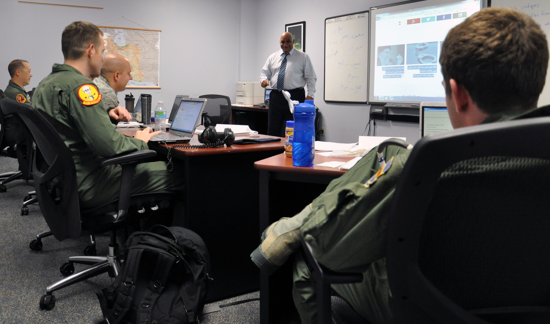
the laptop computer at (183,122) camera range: 3.37 metres
